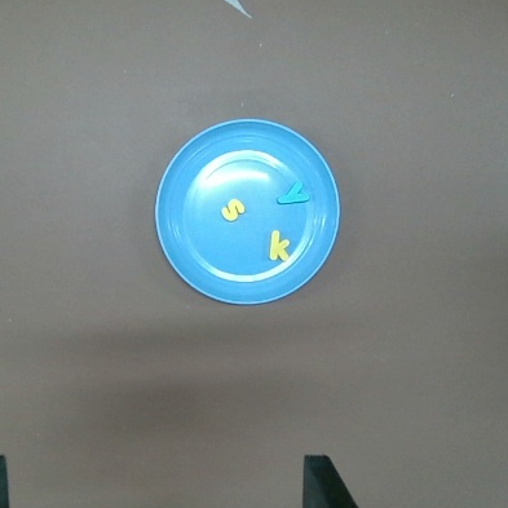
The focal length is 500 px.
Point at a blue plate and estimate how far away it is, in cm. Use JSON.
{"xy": [246, 201], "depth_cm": 55.1}
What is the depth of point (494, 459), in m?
0.594
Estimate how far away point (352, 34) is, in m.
0.538
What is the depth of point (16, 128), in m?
0.549
